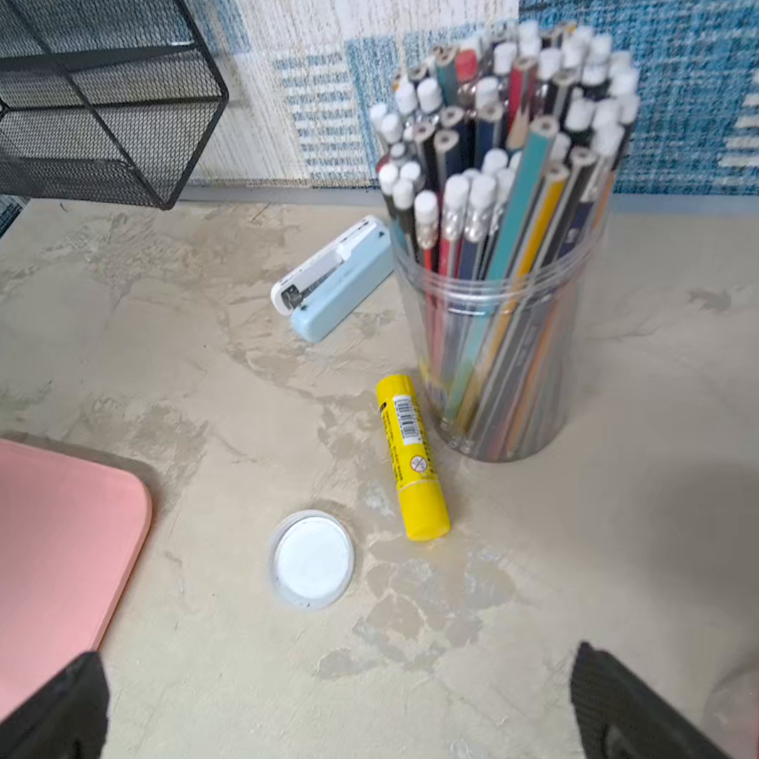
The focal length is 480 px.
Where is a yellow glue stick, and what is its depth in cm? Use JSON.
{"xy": [415, 475], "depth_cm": 27.9}
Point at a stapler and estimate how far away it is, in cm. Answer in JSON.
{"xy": [339, 277], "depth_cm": 36.2}
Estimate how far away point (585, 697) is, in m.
0.095
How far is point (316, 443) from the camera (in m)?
0.338
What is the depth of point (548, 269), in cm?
16.8
